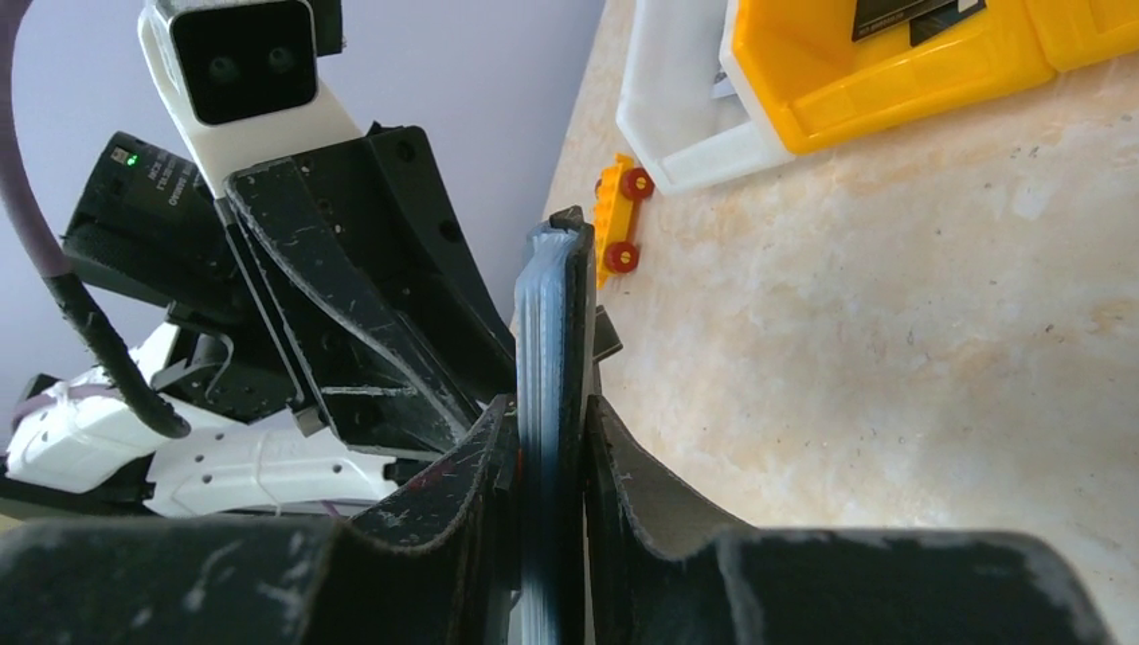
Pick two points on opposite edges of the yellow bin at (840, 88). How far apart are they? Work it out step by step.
Actual size ~ 12.5 cm
Opposite edges: (747, 77), (1052, 77)
Apparent size = 1052 - 747 = 305 px
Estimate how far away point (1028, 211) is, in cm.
22.9
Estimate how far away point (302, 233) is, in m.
0.180
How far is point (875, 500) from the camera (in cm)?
26.4
